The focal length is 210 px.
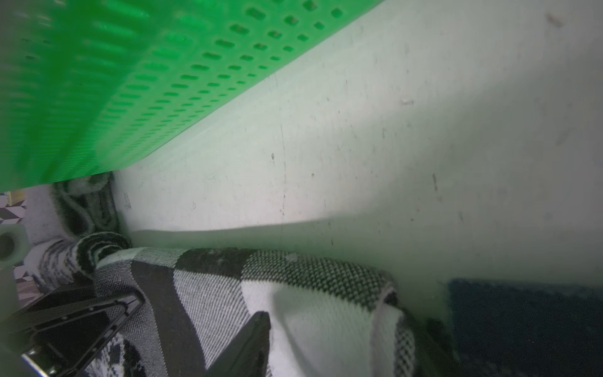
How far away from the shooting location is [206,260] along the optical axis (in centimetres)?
13.1

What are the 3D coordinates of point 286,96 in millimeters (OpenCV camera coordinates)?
(-10, -45, 105)

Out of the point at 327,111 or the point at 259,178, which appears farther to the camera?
the point at 259,178

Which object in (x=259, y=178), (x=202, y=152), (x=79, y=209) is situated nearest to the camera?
(x=259, y=178)

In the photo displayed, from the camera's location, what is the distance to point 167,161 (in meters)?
0.170

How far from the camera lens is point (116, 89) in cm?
7.9

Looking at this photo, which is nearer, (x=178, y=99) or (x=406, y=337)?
(x=406, y=337)

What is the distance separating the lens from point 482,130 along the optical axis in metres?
0.069

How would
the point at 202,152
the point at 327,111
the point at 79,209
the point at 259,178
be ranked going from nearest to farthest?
the point at 327,111
the point at 259,178
the point at 202,152
the point at 79,209

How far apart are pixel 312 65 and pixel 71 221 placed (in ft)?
0.976

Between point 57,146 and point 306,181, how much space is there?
0.461 feet

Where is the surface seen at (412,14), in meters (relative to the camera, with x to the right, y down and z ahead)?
(0.037, -0.059, 0.075)

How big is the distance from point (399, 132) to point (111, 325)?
268mm

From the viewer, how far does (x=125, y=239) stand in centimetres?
23.3

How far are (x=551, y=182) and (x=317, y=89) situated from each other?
0.086 meters

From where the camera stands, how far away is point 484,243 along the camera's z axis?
73mm

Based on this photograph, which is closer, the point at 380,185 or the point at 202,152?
the point at 380,185

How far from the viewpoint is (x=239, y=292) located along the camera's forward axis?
0.359ft

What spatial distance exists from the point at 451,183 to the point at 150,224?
23.9 centimetres

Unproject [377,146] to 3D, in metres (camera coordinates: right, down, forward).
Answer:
(0.029, -0.018, 0.087)

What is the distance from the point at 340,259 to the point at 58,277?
278 mm

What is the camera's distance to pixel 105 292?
0.642 ft

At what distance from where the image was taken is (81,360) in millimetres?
175
